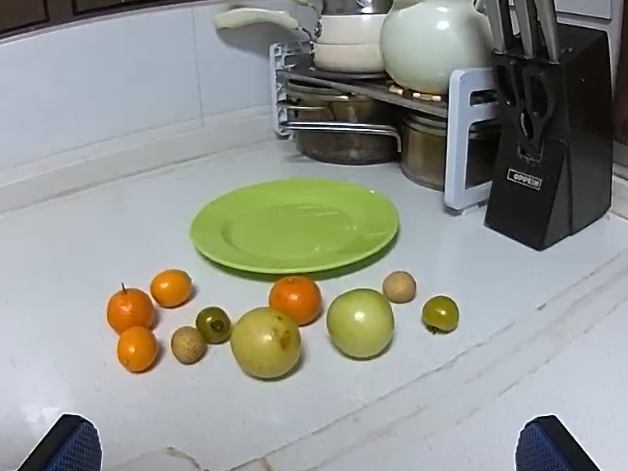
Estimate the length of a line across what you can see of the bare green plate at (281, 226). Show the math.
Physical span ≈ 21.9 cm
Edges: (190, 232), (398, 220)
Span in pixels = √((398 − 190)² + (232 − 220)²) = 208 px
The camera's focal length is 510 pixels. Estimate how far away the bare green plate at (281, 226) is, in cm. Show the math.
Distance = focal length × physical span / span in pixels = 510 × 21.9 / 208 = 53.7 cm
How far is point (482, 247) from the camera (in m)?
0.511
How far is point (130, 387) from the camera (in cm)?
35.0
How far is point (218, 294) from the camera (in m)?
0.454
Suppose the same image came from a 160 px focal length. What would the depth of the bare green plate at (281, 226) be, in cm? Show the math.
Distance = focal length × physical span / span in pixels = 160 × 21.9 / 208 = 16.8 cm
